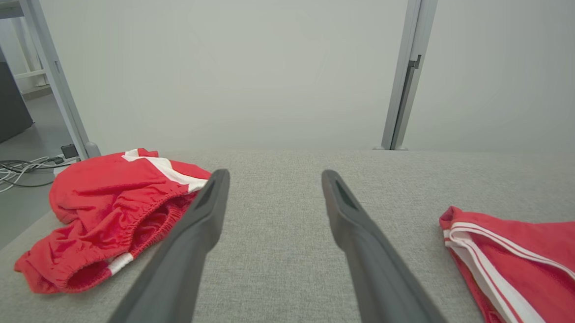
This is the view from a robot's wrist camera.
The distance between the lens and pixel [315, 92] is 67 centimeters.
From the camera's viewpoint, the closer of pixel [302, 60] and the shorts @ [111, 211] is the shorts @ [111, 211].
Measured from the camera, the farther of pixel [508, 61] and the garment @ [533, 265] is pixel [508, 61].
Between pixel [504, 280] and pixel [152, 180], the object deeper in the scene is pixel [152, 180].
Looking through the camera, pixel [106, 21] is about 61 centimeters away.
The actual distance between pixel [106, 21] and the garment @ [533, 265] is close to 92 centimeters.
